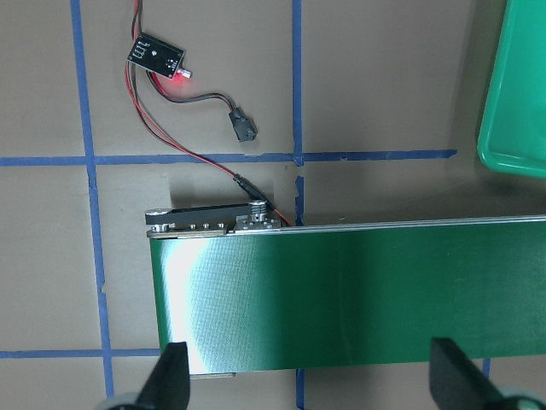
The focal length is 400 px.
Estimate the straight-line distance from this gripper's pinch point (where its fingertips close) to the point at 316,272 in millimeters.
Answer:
246

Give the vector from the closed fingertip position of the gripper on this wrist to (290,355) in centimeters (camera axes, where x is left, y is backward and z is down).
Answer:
(-0.3, -25.7, 10.0)

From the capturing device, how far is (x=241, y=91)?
445 millimetres

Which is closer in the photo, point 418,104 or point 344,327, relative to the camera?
point 344,327

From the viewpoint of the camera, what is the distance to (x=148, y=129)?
0.450 m

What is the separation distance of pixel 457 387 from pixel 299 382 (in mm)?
416

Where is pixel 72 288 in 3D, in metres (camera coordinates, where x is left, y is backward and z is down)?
(0.245, -0.479, 0.099)

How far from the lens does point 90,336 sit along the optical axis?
0.489m

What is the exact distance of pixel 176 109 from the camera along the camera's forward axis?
0.447 metres

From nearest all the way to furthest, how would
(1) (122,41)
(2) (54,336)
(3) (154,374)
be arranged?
1. (3) (154,374)
2. (1) (122,41)
3. (2) (54,336)

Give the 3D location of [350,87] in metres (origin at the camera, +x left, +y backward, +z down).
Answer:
(-0.084, -0.447, -0.134)

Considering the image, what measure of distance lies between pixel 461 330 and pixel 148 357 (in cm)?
36.8

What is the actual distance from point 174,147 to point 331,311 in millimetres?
251

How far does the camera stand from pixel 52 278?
0.476m

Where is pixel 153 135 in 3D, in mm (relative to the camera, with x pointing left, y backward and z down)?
(139, -451, -81)

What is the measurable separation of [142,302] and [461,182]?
410 mm

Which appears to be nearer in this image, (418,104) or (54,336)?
(418,104)

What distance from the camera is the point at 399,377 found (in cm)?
50.7

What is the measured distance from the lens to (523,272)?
41.1 cm

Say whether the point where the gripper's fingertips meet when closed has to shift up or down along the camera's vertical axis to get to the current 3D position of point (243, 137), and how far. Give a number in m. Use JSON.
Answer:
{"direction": "up", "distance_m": 0.134}

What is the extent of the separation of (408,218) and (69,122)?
1.336ft

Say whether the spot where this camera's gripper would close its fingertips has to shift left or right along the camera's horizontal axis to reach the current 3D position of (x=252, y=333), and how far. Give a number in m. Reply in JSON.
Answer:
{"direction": "left", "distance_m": 0.037}

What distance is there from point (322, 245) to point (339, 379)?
0.696ft

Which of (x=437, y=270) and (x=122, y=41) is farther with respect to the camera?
(x=122, y=41)

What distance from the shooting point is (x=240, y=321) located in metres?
0.411

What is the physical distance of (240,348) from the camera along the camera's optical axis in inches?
16.35

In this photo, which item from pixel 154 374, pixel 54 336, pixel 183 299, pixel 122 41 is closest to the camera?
pixel 154 374
